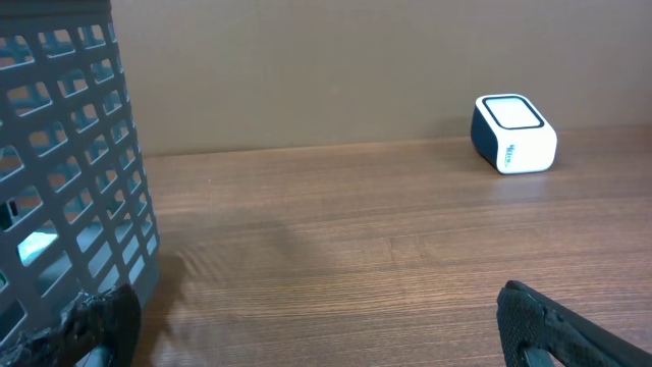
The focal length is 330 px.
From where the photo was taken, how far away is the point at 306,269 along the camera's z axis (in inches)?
13.84

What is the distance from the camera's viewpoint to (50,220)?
7.30 inches

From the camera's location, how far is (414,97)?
0.59 meters

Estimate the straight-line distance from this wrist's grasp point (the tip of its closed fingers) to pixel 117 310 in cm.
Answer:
5.2

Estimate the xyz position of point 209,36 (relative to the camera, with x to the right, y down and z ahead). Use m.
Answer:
(-0.190, -0.240, 0.533)

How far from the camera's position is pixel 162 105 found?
588 mm

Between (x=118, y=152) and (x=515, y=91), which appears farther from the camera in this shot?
(x=515, y=91)

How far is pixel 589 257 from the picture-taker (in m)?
0.34

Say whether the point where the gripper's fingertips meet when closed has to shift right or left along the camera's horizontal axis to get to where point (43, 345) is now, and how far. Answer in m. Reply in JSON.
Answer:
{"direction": "left", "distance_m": 0.054}

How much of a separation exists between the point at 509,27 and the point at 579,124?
0.824ft

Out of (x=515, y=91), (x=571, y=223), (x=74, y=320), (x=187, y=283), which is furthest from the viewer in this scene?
(x=515, y=91)

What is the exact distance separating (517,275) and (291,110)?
43.5cm

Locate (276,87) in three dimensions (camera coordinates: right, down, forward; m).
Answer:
(-0.088, -0.170, 0.578)

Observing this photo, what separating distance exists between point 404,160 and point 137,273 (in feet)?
1.37

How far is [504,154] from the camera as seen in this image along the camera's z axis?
481 mm

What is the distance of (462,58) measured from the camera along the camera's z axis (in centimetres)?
56.2

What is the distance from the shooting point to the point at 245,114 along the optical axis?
23.67 inches

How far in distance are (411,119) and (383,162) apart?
12.2cm

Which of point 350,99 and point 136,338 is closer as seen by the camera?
point 136,338

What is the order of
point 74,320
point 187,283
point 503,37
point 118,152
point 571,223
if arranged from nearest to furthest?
point 74,320, point 118,152, point 187,283, point 571,223, point 503,37

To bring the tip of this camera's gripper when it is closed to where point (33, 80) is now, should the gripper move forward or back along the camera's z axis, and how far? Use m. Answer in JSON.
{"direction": "forward", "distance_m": 0.081}

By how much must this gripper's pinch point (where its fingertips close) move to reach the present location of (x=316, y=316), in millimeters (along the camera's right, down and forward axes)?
(-9, 86, 204)

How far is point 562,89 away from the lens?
1.949 ft

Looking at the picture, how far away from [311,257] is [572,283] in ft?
0.84

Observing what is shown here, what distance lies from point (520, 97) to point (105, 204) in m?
0.58

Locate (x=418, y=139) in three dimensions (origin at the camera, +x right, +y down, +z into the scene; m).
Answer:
(0.174, -0.086, 0.628)

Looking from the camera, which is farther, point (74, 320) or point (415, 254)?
point (415, 254)
